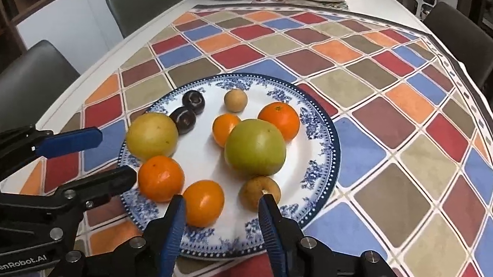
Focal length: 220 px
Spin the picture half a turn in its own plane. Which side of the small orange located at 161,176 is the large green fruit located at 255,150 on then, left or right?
left
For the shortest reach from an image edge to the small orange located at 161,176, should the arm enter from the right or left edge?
left
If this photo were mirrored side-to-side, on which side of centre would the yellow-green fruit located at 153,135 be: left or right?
right
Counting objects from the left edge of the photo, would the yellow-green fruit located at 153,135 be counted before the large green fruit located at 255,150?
yes
